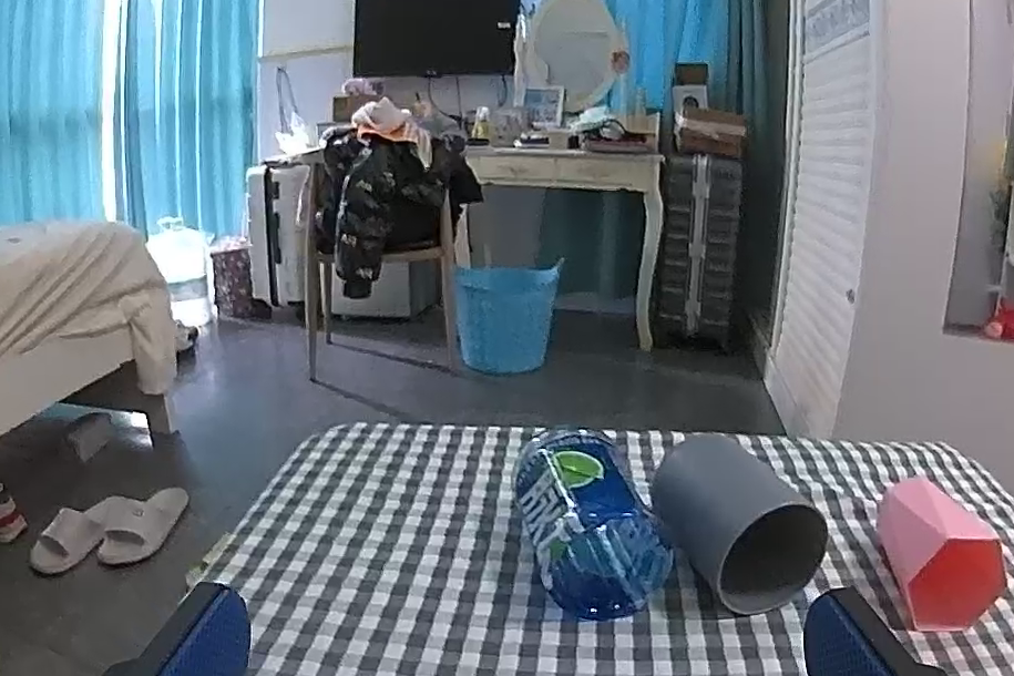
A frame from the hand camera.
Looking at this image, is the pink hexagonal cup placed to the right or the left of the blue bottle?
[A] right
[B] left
A
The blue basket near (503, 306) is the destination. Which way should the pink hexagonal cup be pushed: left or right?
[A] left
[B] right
A
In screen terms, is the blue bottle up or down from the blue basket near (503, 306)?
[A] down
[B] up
A
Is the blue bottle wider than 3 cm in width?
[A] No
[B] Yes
B
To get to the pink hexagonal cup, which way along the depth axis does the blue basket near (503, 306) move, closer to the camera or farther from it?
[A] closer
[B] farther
A
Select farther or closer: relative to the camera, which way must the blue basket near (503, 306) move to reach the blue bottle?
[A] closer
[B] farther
A
